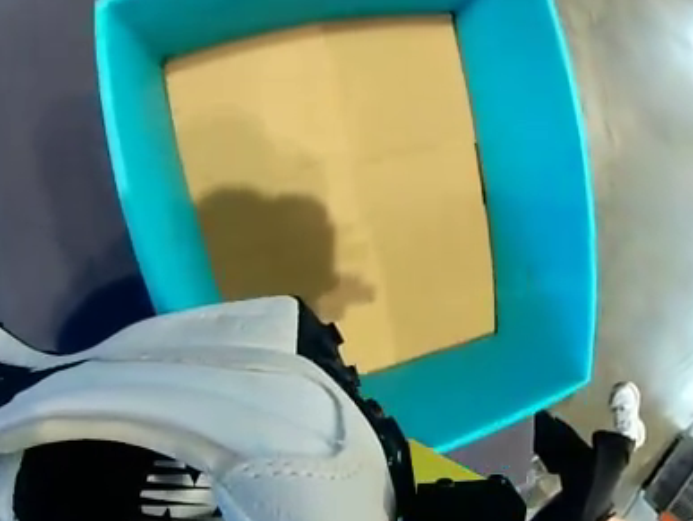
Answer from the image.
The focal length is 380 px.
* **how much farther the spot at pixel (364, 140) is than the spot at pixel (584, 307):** 0.073 metres
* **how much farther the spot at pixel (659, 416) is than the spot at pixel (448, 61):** 1.503 metres
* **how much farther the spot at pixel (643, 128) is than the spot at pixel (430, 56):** 0.984 metres
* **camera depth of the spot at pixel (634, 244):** 1.415 metres
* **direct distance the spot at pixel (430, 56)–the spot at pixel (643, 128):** 1.707 metres
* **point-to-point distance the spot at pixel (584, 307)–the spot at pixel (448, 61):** 0.260 metres
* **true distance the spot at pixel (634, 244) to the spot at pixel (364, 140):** 1.728 metres
